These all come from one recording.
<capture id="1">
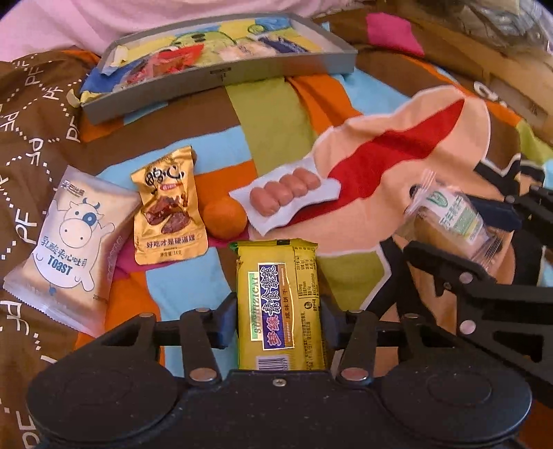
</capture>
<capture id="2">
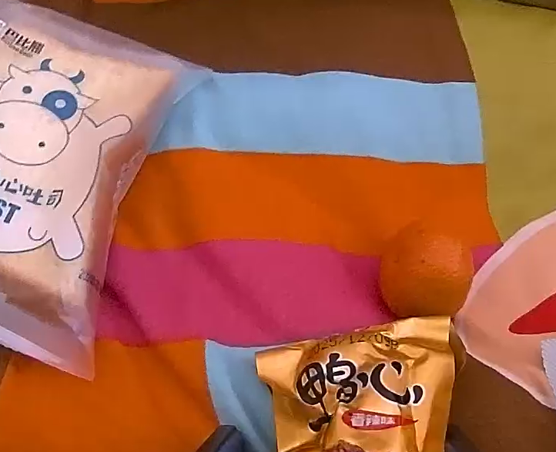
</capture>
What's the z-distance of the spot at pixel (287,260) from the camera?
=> 8.0 inches.
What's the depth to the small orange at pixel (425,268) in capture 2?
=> 7.5 inches.
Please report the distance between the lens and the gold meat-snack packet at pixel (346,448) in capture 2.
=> 5.3 inches.
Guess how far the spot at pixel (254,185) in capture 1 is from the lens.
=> 9.3 inches.
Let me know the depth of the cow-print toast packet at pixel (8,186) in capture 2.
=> 6.8 inches.
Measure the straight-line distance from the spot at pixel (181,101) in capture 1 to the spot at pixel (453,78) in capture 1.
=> 15.9 inches.
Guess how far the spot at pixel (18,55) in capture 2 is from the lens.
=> 7.7 inches.
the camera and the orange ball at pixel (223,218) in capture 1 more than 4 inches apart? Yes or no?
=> Yes.
